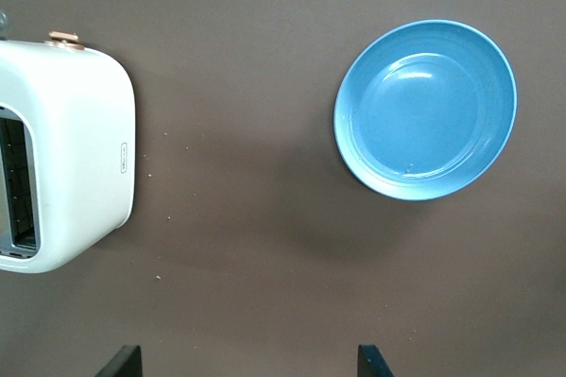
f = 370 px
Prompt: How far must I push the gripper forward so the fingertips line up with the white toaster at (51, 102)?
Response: That'd be 16.5 centimetres.

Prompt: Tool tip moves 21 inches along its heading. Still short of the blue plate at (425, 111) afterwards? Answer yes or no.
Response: No

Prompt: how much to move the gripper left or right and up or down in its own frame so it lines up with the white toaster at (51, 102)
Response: It's 18.4 centimetres left and 14.6 centimetres up in the gripper's frame.

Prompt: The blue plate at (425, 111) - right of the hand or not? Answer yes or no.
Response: Yes

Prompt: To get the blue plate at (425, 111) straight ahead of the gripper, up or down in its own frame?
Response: In the gripper's own frame, the vertical direction toward the blue plate at (425, 111) is up.

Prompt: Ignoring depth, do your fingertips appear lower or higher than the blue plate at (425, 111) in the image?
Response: The fingertips are lower in the image.

